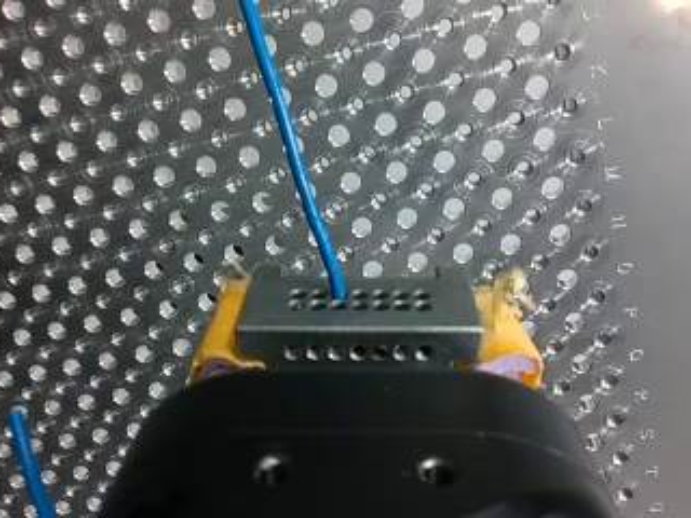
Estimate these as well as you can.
Q: So how far away from us is the surface at column 676, row 493 in this picture? Report lengths in mm. Digits only.
A: 293
Q: How far apart are the surface at column 329, row 33 and the surface at column 424, row 80 in real space, point to point? Report lengths in mm. Digits only.
A: 41
Q: Please tell me the depth of the surface at column 329, row 33 as seen from the camera. Report lengths in mm. Digits only.
A: 253
Q: What distance is there between the surface at column 303, row 150 and the surface at column 424, row 240? Report lengths in mm. Digits only.
A: 63
Q: Guess how far the surface at column 424, row 240 is from the lens. Report lengths in mm. Digits only.
A: 274
Q: Give the depth of the surface at column 424, row 80 relative to the camera. Report lengths in mm. Digits only.
A: 253
Q: Looking at this photo, what's the depth of the surface at column 11, row 115? Report lengths in mm. Digits only.
A: 285
Q: Give me the depth of the surface at column 165, row 76. Report lengths in mm. Digits only.
A: 269
